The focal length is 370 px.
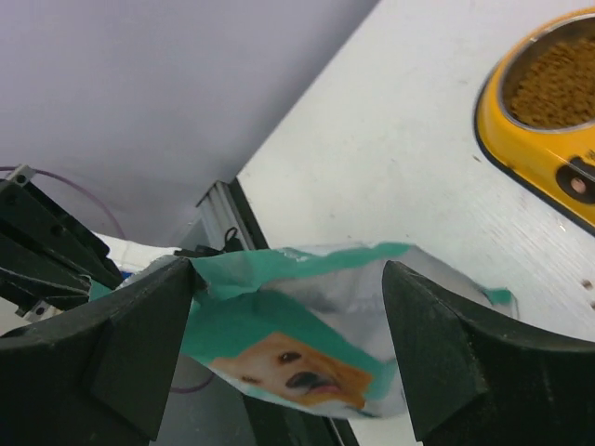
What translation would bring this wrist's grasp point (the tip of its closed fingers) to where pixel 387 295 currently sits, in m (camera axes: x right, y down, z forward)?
(0.039, 0.010, -0.007)

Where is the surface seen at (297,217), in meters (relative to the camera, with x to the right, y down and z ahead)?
(0.004, -0.007, 0.659)

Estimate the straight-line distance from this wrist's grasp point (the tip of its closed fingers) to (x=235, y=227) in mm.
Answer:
625

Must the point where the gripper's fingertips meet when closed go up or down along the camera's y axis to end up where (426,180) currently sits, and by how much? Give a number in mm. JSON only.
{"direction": "up", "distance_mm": 76}

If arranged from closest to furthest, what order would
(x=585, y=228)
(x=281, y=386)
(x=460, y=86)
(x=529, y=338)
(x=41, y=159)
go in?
(x=529, y=338) < (x=281, y=386) < (x=585, y=228) < (x=460, y=86) < (x=41, y=159)

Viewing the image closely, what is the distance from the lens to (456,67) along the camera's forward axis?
533 millimetres

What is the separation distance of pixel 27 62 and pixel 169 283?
66.8 cm

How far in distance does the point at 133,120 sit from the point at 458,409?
29.97 inches

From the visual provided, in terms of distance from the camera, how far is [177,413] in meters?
0.715

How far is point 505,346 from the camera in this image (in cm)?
6.5

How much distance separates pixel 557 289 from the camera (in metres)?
0.370

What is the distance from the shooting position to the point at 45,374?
0.196 ft

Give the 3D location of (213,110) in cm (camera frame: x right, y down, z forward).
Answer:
(-17.1, -23.3, 76.2)

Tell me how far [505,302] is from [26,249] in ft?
1.427

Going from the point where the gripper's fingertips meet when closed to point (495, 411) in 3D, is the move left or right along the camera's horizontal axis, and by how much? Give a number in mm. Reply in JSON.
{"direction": "right", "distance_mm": 41}

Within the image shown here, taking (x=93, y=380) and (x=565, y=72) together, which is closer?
(x=93, y=380)

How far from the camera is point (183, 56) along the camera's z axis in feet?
2.198

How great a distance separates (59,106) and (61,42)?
11.2 centimetres

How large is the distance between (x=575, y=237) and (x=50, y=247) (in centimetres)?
47.2

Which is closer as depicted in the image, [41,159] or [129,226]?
[41,159]

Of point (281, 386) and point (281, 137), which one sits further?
point (281, 137)

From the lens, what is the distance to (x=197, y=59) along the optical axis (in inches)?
26.94

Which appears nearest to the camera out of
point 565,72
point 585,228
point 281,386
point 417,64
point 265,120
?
point 281,386

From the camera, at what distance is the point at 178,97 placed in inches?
28.19

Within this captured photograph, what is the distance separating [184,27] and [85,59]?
175 mm

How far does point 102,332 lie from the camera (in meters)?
0.079

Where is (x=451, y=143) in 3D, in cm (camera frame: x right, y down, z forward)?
(21.4, -10.8, 50.1)
